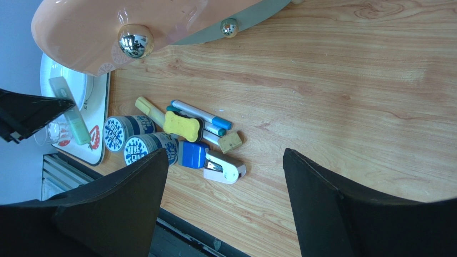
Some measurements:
In the OpenGL convention, where the camera looks down the negative z axis, which object has the more negative z value, the yellow eraser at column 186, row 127 or the chrome knob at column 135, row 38?
the yellow eraser
With col = int(2 * x / width), which index would the chrome knob get, column 0 or column 1?
column 0
